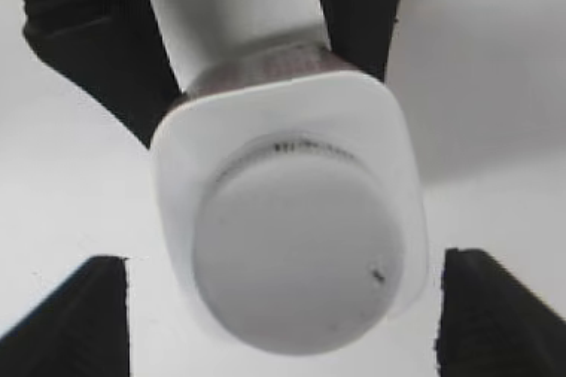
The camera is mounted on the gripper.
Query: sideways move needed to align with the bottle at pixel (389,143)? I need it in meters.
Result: 0.022 m to the right
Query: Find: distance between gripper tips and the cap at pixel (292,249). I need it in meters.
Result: 0.012 m
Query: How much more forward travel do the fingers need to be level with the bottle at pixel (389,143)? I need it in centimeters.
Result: 4.0 cm
